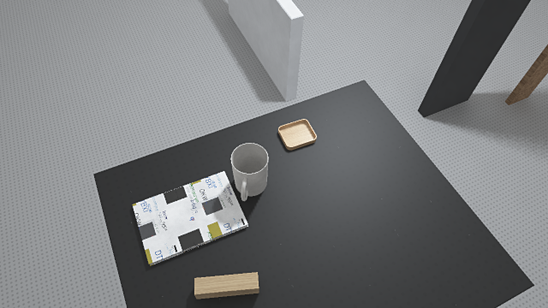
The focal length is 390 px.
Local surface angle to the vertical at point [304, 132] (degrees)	90°
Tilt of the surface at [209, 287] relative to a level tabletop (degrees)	1°
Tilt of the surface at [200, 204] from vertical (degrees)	90°
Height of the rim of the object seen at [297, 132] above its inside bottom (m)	0.012 meters
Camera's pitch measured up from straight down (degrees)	34°
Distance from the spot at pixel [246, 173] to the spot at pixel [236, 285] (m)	0.310 meters
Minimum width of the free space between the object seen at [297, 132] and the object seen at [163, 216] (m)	0.188 meters
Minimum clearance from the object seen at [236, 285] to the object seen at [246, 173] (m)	0.174 meters
